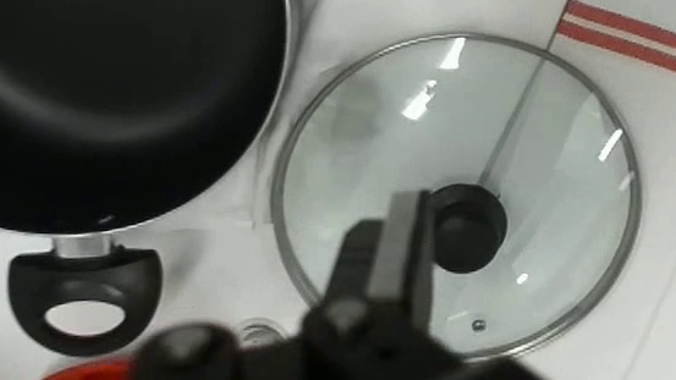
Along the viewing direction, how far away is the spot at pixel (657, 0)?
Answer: approximately 53.7 centimeters
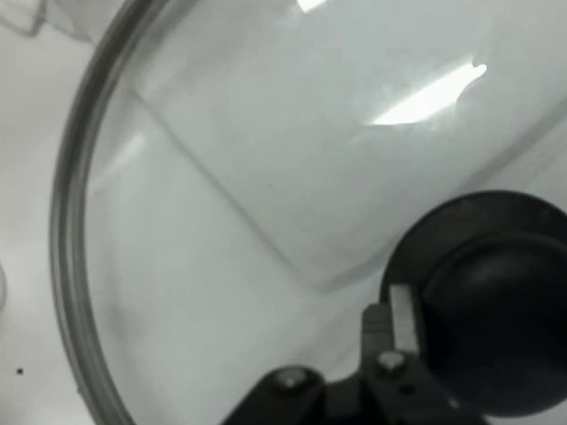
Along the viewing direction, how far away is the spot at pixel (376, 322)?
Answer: approximately 14.7 centimeters
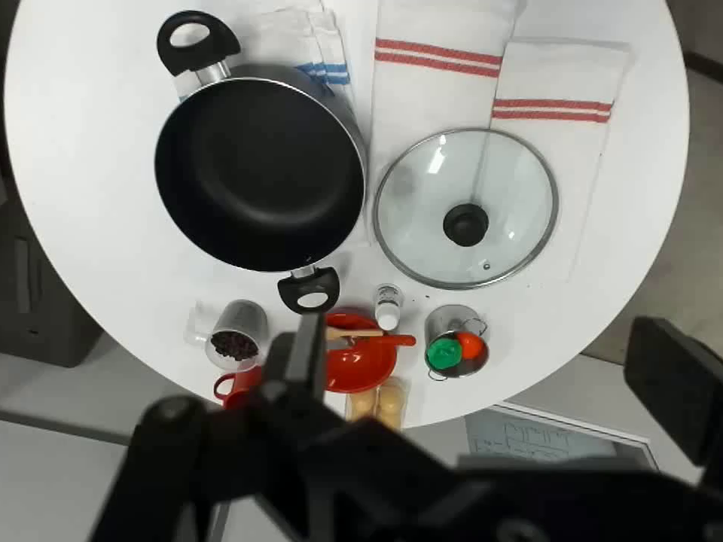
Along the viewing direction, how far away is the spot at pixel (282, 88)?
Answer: approximately 67.1 centimeters
